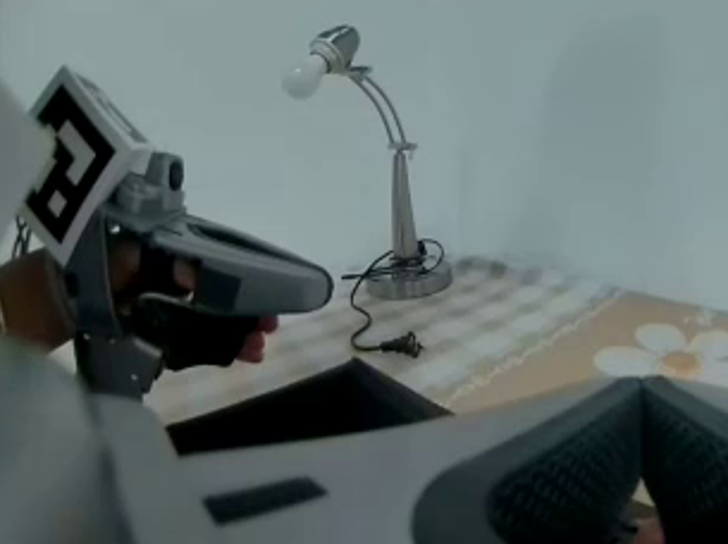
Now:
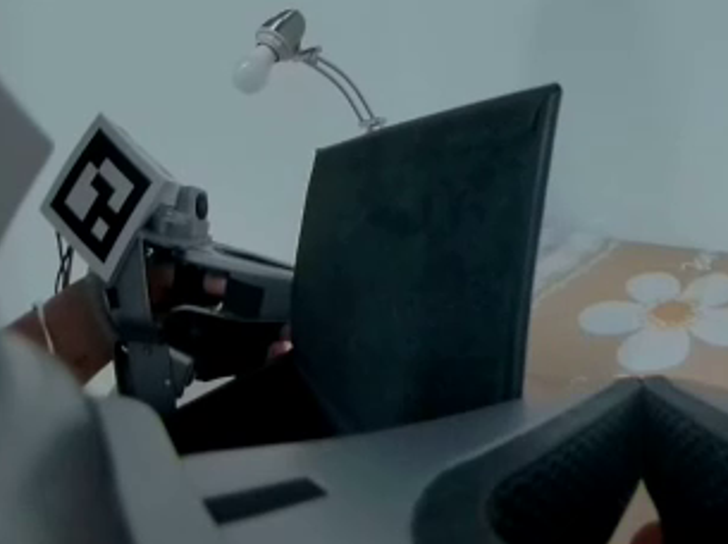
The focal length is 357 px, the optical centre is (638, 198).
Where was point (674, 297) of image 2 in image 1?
[680, 347]
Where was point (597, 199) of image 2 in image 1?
[608, 249]
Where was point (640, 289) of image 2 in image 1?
[649, 338]
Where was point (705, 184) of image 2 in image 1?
[711, 248]
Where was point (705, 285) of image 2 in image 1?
[708, 339]
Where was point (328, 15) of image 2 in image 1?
[375, 34]
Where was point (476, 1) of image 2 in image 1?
[514, 47]
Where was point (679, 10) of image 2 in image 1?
[705, 90]
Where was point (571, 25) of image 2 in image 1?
[605, 87]
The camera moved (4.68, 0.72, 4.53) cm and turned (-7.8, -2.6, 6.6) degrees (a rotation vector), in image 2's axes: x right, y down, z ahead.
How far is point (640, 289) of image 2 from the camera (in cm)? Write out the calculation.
In image 1: (649, 338)
Lens distortion: small
Without the rotation = (649, 338) rotated by (7.8, 2.6, -6.6) degrees = (677, 282)
Shift in x = 677 − 640 = 37 px
Pixels from centre = 677 − 638 = 39 px
Depth = (focal length × move right − pixels from centre × move ahead) / shift = (357 × 4.68 − 39 × 4.53) / 37 = (1670.76 − 176.67) / 37 = 1494.09 / 37 = 40.4 cm
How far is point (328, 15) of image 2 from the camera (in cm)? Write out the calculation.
In image 1: (375, 34)
Lens distortion: too large to triangulate
Depth by eye ≈ 58.9 cm
